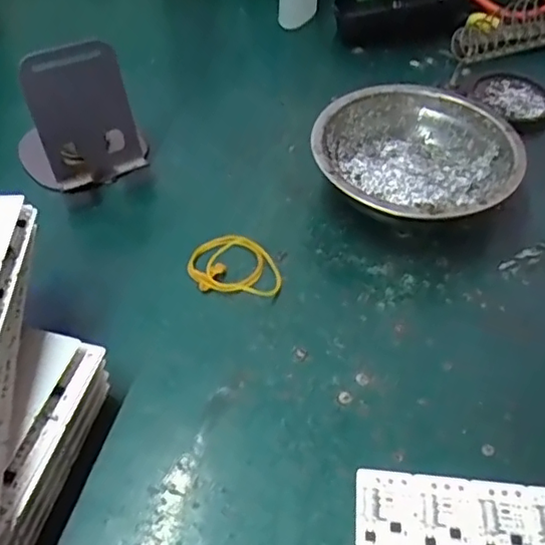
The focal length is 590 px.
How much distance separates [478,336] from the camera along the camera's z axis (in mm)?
318

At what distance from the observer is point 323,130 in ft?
1.222

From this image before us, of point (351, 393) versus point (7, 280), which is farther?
point (351, 393)

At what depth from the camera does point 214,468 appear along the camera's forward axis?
271 mm

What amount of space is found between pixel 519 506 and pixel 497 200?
0.529 ft

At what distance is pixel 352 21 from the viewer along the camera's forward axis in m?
0.481

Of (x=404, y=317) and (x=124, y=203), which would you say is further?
(x=124, y=203)

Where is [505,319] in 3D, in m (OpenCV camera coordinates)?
(0.130, 0.026, 0.325)

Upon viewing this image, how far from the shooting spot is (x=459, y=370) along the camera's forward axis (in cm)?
30.4

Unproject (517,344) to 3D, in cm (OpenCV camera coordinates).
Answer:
(13.3, 3.9, 31.8)

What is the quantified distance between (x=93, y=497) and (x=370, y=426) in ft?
0.436

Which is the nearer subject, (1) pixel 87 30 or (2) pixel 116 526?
(2) pixel 116 526

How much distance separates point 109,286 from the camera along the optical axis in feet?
1.145

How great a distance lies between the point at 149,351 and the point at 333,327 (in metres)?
0.101

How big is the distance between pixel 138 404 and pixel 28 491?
0.227ft

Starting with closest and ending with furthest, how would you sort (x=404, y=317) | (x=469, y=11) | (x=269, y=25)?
(x=404, y=317)
(x=469, y=11)
(x=269, y=25)

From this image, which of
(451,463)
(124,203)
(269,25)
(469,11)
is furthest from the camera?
(269,25)

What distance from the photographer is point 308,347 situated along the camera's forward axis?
1.038 feet

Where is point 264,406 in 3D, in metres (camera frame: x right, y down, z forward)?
(-0.004, 0.067, 0.290)

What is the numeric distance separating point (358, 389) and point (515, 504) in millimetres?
87

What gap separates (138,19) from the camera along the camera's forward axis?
2.165 ft

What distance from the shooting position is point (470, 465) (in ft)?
0.898
